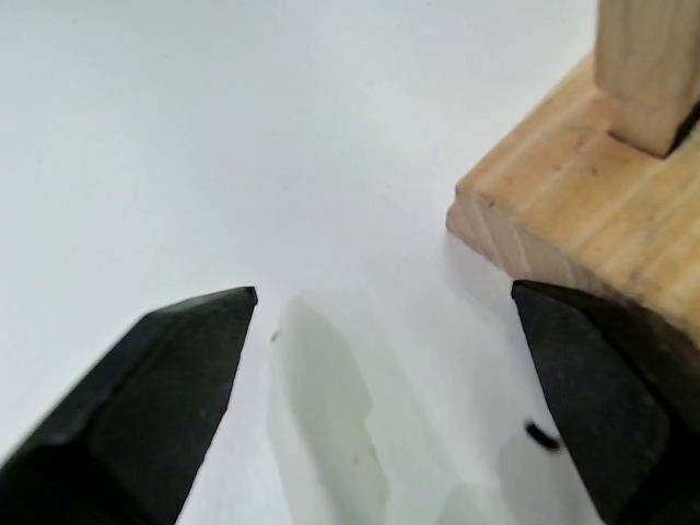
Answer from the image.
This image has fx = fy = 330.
The actual distance between pixel (512,302) and pixel (632,278) is close to 39 millimeters.
The camera sees pixel (632,278) at a depth of 71 millimeters.
Measured from the camera, pixel (269,453) is 100 millimeters away.
Looking through the camera, pixel (512,302) is about 107 millimeters away.
Pixel (399,167) has a depth from the camera of 130 millimeters.
Relative to the camera, pixel (406,339) sits at a depth of 108 millimeters.
